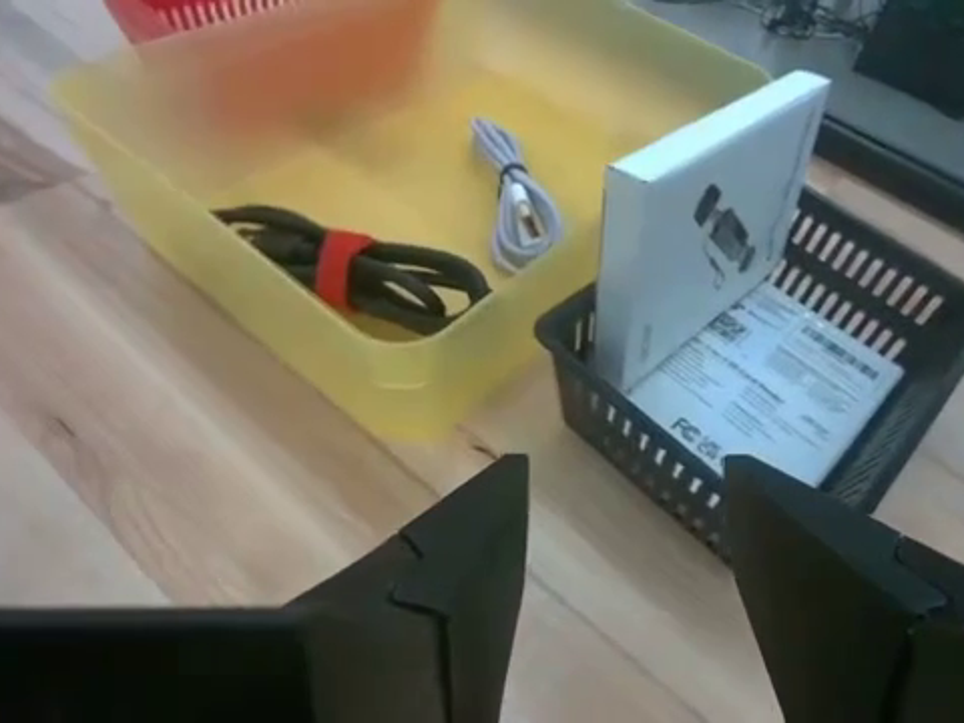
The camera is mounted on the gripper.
(1) If the robot picked up the white box near (705, 189), would it need to carry it left or right to reach the black basket near (852, 274)?
[A] right [B] left
Solution: [A]
(2) Camera-relative depth: does the yellow bin near (579, 71) move closer or farther to get to the white box near (705, 189)?
[A] farther [B] closer
Solution: [B]
(3) Pretend the robot grabs the black basket near (852, 274) and brings it to the yellow bin near (579, 71). Does the gripper carry it left or right in the frame?
[A] right [B] left
Solution: [B]
(4) In the image, should the yellow bin near (579, 71) move up or down to reach the black basket near (852, 274)?
[A] down [B] up
Solution: [A]
(5) In the frame, which way do you look from the yellow bin near (579, 71) to find the white box near (705, 189): down or up?
[A] up [B] down
Solution: [B]
